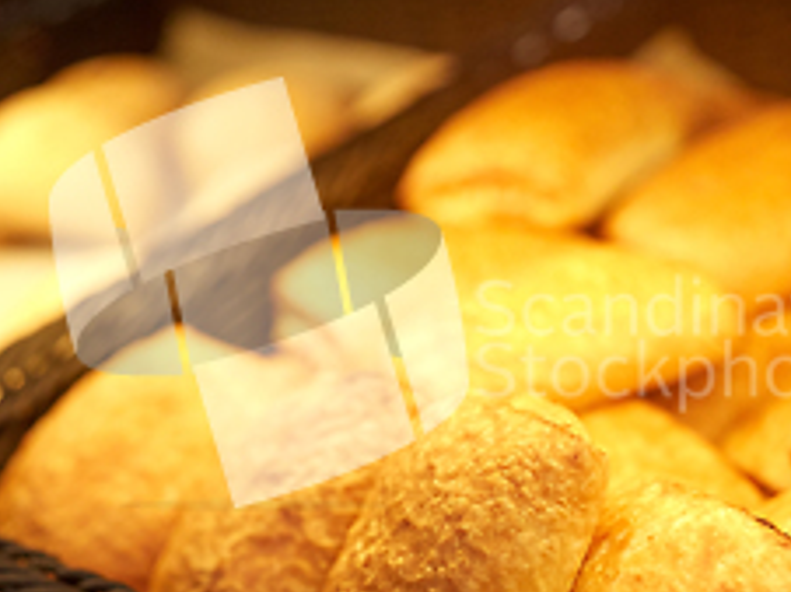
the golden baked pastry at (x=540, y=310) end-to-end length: 14.0 centimetres
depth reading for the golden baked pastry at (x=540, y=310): 49.4 centimetres
